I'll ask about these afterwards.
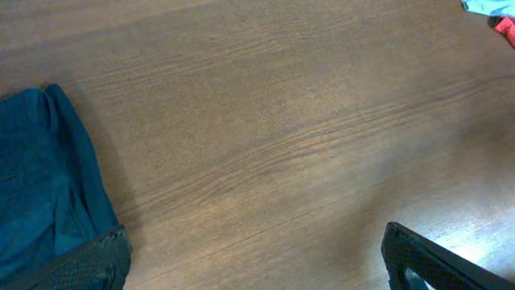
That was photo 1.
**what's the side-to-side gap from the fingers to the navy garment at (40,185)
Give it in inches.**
left by 9.0

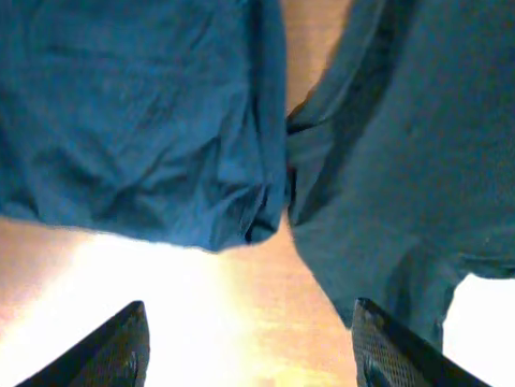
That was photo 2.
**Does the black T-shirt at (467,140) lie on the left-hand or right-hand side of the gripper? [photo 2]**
right

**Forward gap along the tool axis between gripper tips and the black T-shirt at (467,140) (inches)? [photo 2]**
8.2

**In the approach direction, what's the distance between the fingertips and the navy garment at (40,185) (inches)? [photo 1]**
6.1

